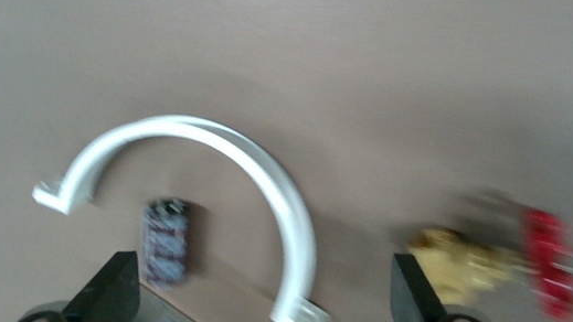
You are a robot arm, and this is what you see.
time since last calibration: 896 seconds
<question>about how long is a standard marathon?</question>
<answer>about 42 kilometres</answer>
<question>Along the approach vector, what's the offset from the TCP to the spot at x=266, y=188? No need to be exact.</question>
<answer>Approximately 7 centimetres.</answer>
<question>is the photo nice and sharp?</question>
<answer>no, it's rather blurry, especially towards the right side.</answer>
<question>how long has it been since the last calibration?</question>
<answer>it's been 896 seconds since the last calibration.</answer>
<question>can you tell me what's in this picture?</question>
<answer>a white arch-shaped object, a small patterned bar and some shiny gold and red items sit on a plain surface, with dark gripper fingers at the bottom edge.</answer>
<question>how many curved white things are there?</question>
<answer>just one</answer>
